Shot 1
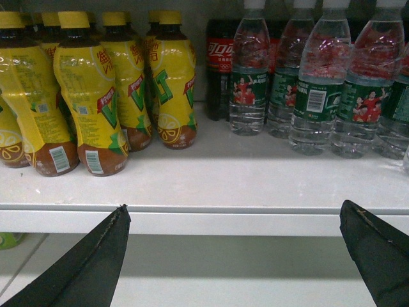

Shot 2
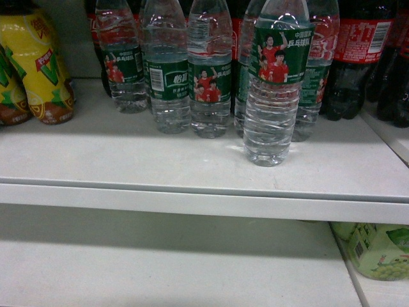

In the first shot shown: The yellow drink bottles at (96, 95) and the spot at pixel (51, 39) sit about 10.8 cm from each other.
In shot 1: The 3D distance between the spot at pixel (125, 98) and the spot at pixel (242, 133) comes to 21.5 cm.
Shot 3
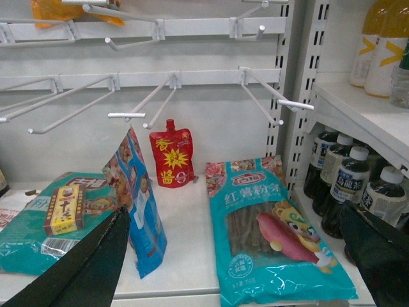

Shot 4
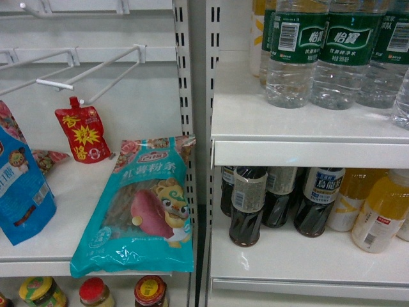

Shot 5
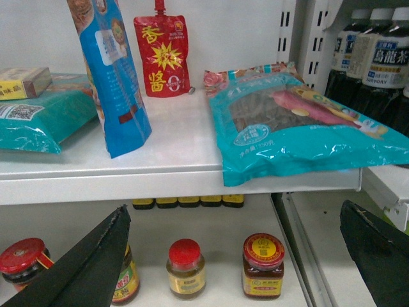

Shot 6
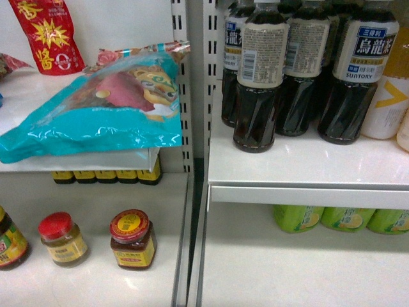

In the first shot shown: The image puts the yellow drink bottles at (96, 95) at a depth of 30.4 cm.
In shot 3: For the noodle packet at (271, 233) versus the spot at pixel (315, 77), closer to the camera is the noodle packet at (271, 233).
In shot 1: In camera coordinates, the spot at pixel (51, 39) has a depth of 32.7 cm.
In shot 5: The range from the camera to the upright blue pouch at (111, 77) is 27.6 cm.
